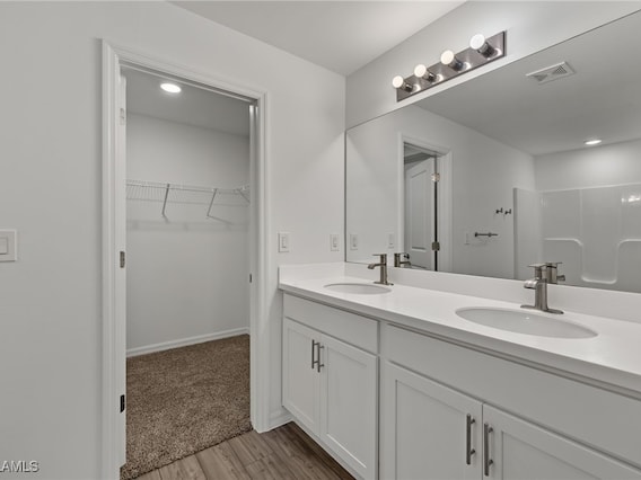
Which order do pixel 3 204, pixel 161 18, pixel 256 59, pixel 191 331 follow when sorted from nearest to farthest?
1. pixel 3 204
2. pixel 161 18
3. pixel 256 59
4. pixel 191 331

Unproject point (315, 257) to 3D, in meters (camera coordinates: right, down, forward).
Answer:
(-0.04, 0.12, 2.08)

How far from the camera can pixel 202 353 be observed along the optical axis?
299cm

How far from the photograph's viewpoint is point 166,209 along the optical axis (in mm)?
3107

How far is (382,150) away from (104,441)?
214cm

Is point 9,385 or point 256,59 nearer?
point 9,385

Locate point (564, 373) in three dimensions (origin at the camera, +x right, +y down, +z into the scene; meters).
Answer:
(0.61, 0.34, 0.76)

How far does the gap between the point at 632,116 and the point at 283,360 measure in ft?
6.50

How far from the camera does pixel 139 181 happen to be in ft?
9.58

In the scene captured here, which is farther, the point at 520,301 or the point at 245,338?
the point at 245,338

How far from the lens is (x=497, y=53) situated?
141 centimetres

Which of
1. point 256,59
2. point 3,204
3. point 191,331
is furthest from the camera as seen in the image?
point 191,331

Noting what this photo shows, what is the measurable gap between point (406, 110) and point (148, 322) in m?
2.98

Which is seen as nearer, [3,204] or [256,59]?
[3,204]

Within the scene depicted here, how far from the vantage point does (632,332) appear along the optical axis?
0.94 metres

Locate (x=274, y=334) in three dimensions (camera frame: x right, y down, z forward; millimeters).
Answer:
(-288, 592, 1898)

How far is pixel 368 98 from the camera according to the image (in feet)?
6.85

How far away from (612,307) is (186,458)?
2043 mm

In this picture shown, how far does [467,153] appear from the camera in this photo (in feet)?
5.23

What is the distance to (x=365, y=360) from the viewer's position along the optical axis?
1.30 metres

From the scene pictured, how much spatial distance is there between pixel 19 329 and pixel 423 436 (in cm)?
161

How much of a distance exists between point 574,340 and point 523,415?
26 cm

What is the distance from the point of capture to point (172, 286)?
3134 mm
